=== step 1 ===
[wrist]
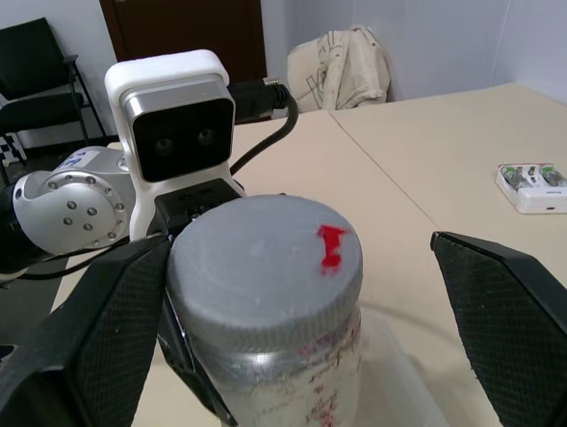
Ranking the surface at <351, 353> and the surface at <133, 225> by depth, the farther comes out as the surface at <133, 225>.
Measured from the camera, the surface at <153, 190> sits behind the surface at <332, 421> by 6.9 cm.
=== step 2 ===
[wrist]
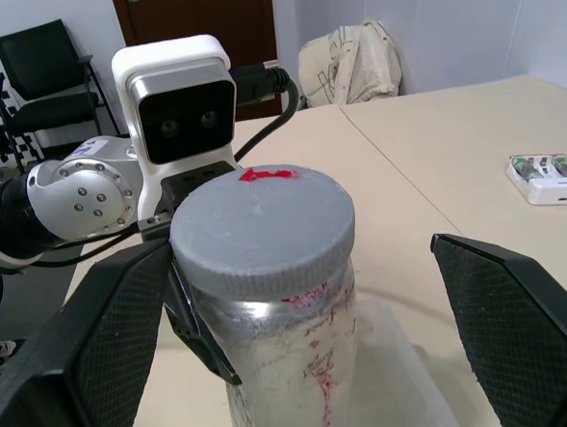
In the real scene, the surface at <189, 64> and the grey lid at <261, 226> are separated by 9.0 cm, point to point.
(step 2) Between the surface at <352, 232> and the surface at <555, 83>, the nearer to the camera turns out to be the surface at <352, 232>.
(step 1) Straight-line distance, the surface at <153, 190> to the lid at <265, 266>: 10.7 cm.
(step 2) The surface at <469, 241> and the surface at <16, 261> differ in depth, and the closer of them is the surface at <469, 241>.
